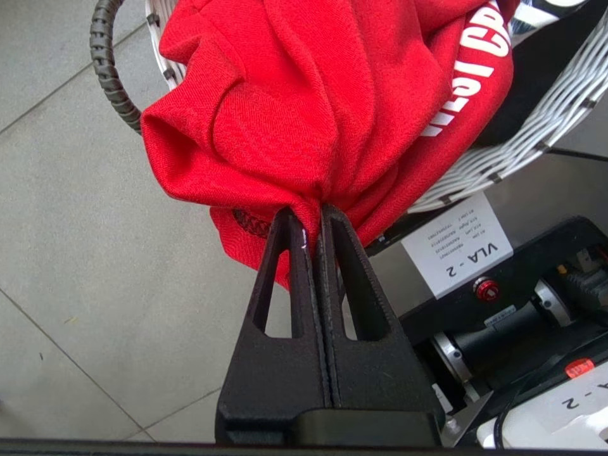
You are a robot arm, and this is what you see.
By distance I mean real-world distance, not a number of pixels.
- How far off is pixel <573, 168> from pixel <217, 298>? Roughly is fine. Write numbers in words.
- Sixty centimetres
- how about pixel <59, 246>, is it farther than 29 centimetres from the camera
Reply YES or NO.
- YES
- For this image, is the camera closer to pixel <588, 240> or not, when compared with pixel <217, 298>? Reply YES or NO.
- YES
- Which is the more faraway one, pixel <573, 168> or pixel <240, 280>?
- Pixel <240, 280>
- Could you check if pixel <31, 262> is closer to the camera than 200 centimetres? Reply YES or NO.
- YES
- How far does pixel <59, 246> sit from pixel <240, 280>? Roughly is fine. Write numbers in words.
- Thirty-four centimetres
- Pixel <588, 240> to pixel <220, 296>, how far? Roughly is fine. Write numbers in words.
- Fifty-eight centimetres
- From where this photo was taken, how far away is pixel <220, 296>? Roughly is fine. Write numbers in words.
- Seventy-nine centimetres
